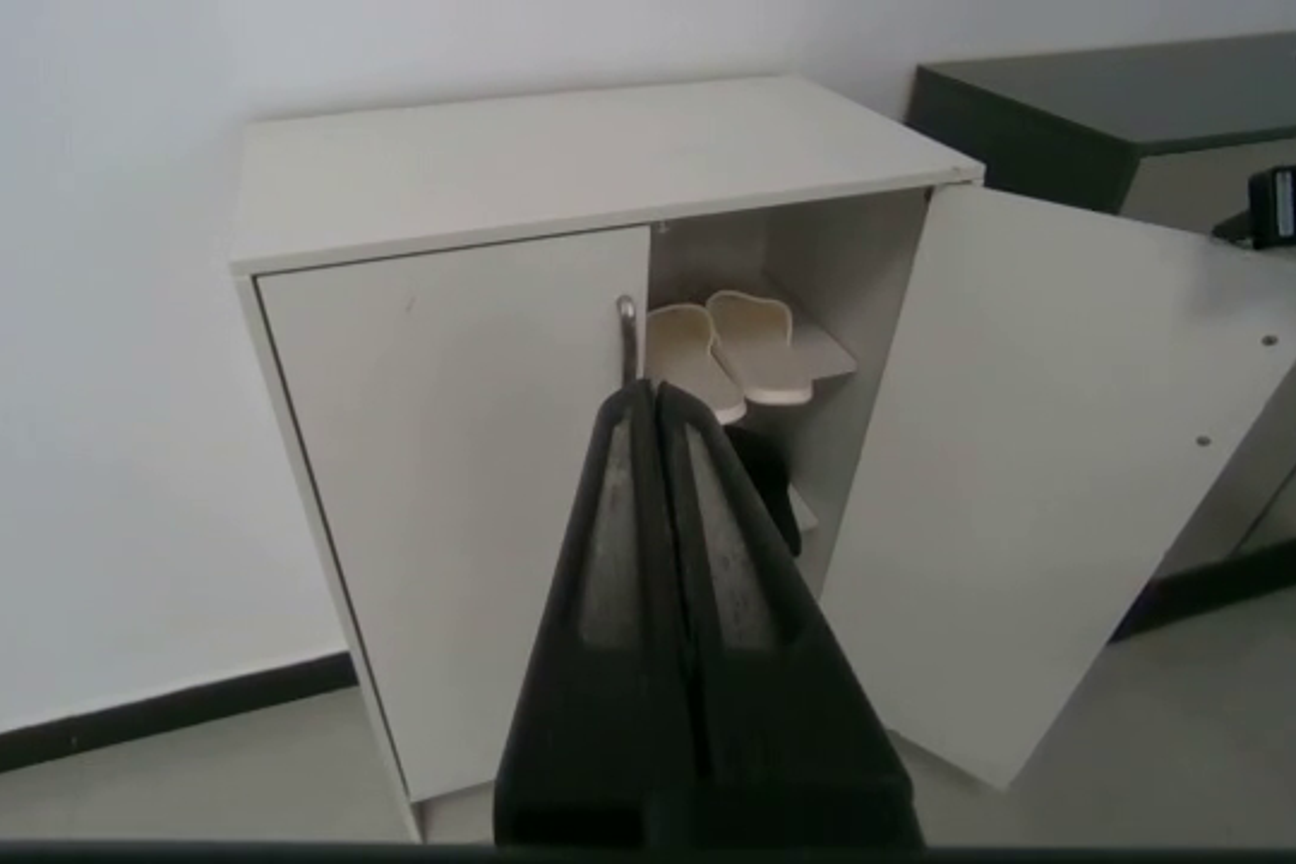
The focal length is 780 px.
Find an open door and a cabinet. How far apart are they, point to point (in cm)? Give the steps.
Open door: at (1074, 457), depth ≈ 57.5 cm
Cabinet: at (543, 157), depth ≈ 52.1 cm
Offset in the image plane ≈ 43.8 cm
Depth offset = 57.5 - 52.1 = 5.4 cm
Total distance = √(offset in the image plane² + depth offset²) = √(43.8² + 5.4²) = 44.1 cm
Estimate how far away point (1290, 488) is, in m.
0.99
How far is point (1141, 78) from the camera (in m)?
0.71
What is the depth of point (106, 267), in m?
0.64
